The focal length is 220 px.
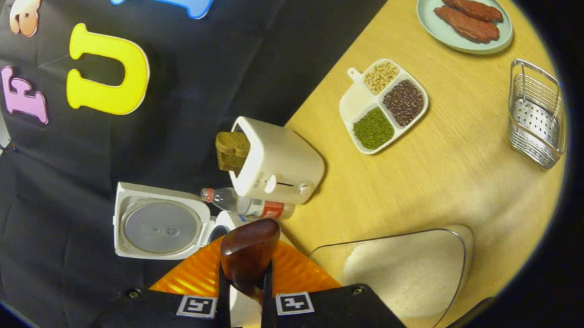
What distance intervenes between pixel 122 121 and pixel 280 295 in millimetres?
720

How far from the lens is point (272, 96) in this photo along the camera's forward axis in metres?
0.595

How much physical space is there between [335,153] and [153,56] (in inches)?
20.63

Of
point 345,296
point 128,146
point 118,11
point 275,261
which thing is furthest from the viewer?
point 128,146

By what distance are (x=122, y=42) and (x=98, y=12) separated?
143 mm

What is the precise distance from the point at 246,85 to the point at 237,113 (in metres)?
0.105

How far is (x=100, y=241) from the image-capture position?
0.628m

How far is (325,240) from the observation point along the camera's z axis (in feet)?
1.328

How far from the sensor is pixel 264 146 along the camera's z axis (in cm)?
36.5

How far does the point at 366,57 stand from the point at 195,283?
488mm

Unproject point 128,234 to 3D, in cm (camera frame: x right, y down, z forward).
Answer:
(-35.5, 19.9, 36.7)

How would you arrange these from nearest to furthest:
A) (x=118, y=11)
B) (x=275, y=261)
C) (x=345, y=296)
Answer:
(x=345, y=296)
(x=275, y=261)
(x=118, y=11)

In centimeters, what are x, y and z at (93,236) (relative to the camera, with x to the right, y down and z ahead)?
(-84.5, 41.3, 60.7)

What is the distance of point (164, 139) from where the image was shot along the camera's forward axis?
616mm

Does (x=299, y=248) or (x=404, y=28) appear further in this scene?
(x=299, y=248)

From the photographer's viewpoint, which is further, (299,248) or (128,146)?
(128,146)

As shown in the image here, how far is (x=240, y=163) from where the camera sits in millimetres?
422

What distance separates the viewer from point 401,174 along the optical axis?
309 millimetres

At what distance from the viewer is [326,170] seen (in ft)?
1.482

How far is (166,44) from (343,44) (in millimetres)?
470

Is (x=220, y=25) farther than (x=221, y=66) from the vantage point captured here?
No

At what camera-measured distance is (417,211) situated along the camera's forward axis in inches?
10.66

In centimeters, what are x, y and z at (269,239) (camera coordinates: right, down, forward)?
(-0.9, 3.8, 9.1)
